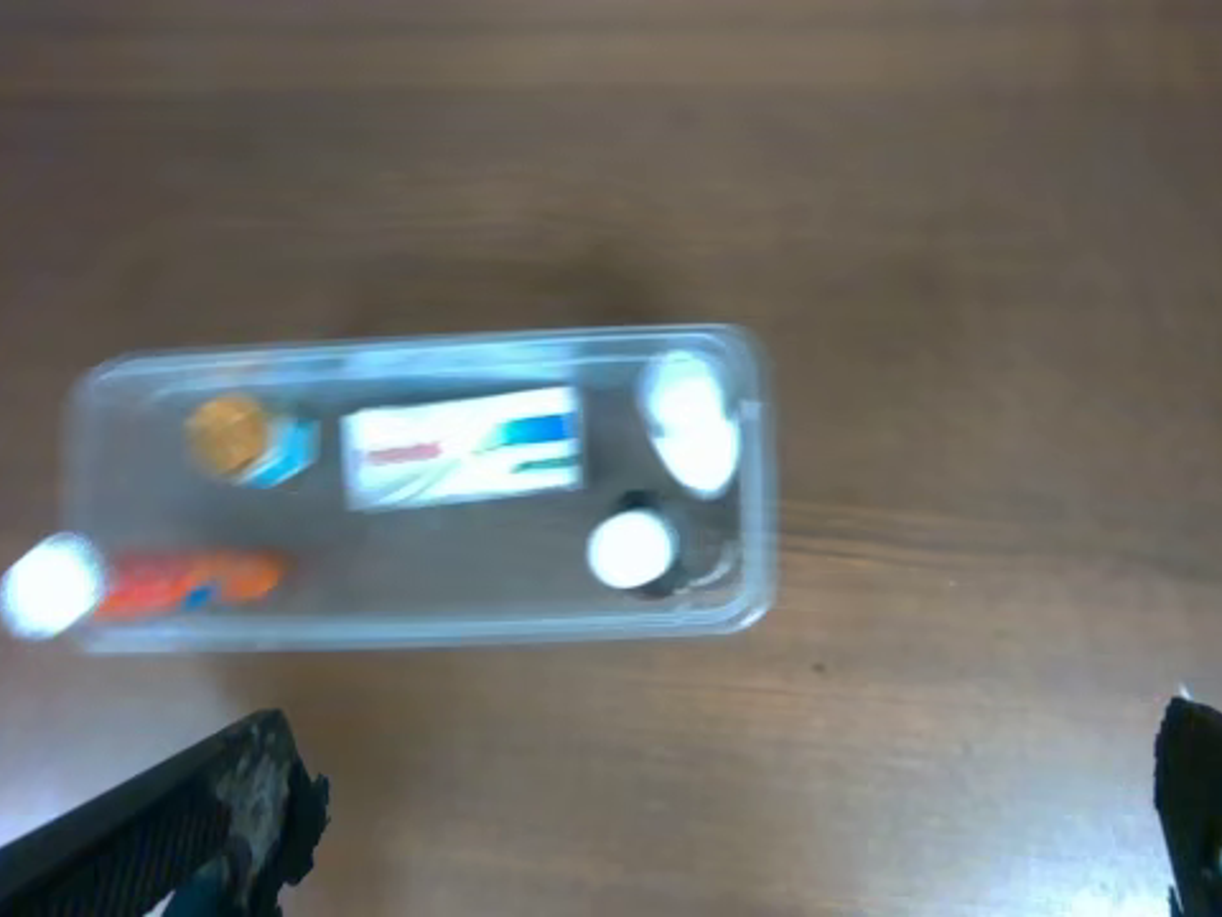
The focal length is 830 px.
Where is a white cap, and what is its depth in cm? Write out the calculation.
Position in the image: (52, 587)
Edge pixels: (28, 553), (74, 623)
Size in the image = sqrt((74 - 28)**2 + (623 - 553)**2) = 84 px
Physical size ~ 3.6 cm
Depth = focal length * physical size / size in the image = 830 * 3.6 / 84 = 35.6 cm
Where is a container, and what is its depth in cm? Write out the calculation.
Position in the image: (446, 569)
Edge pixels: (64, 507), (773, 476)
Size in the image = sqrt((773 - 64)**2 + (507 - 476)**2) = 710 px
Physical size ~ 42.3 cm
Depth = focal length * physical size / size in the image = 830 * 42.3 / 710 = 49.4 cm
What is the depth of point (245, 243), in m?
0.497
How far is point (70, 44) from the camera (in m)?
0.526
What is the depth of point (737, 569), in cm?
44.6
